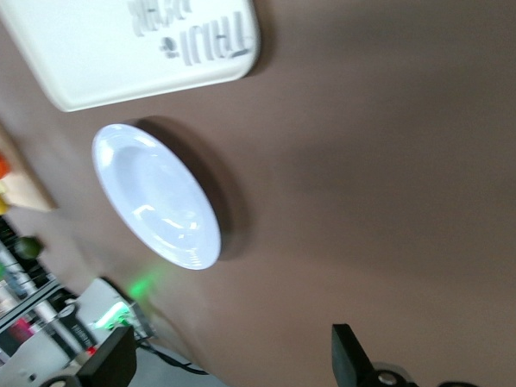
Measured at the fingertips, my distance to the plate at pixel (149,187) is 34.4 centimeters.
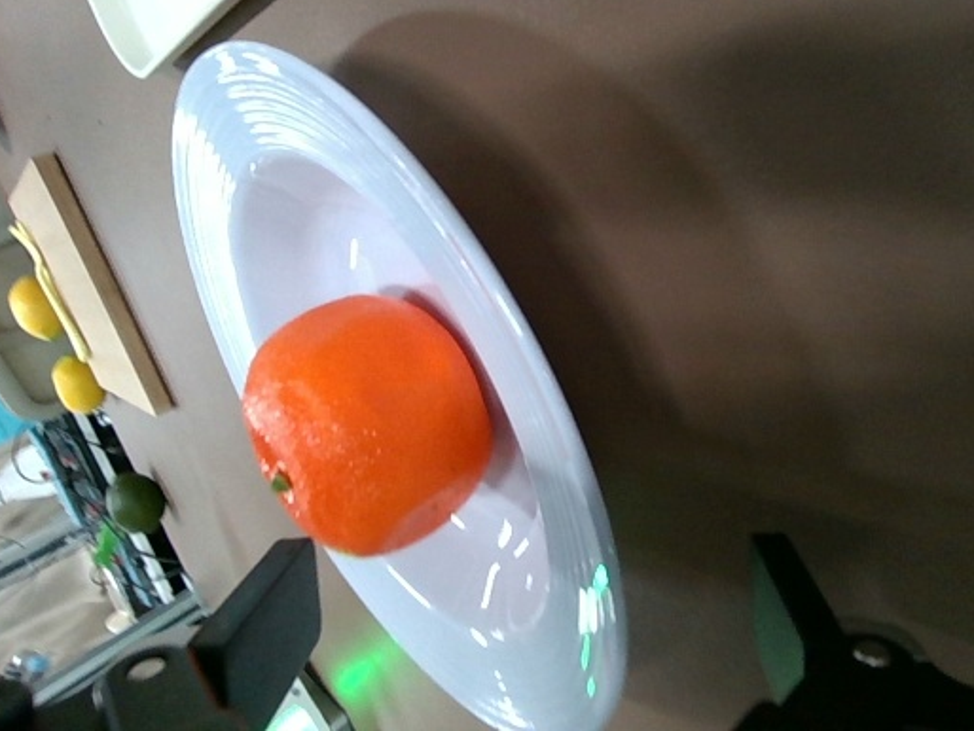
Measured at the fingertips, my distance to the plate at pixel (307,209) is 12.9 centimeters.
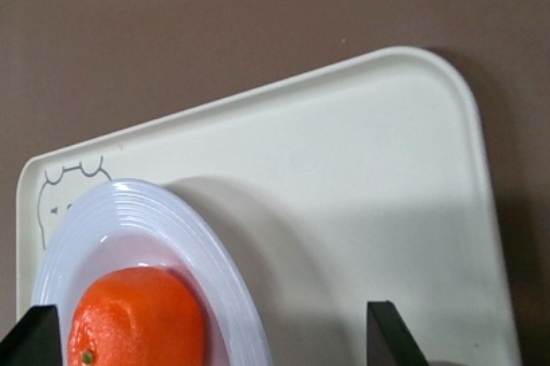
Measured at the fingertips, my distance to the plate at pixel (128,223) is 15.8 centimeters.
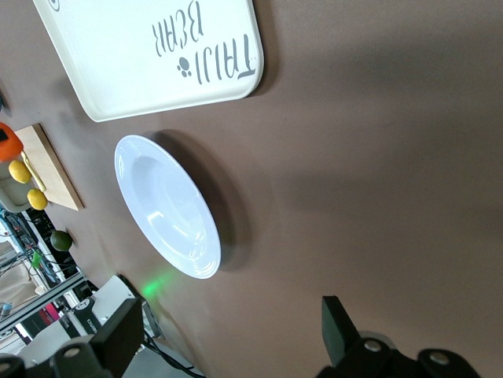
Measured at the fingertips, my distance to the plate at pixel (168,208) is 31.5 centimeters.
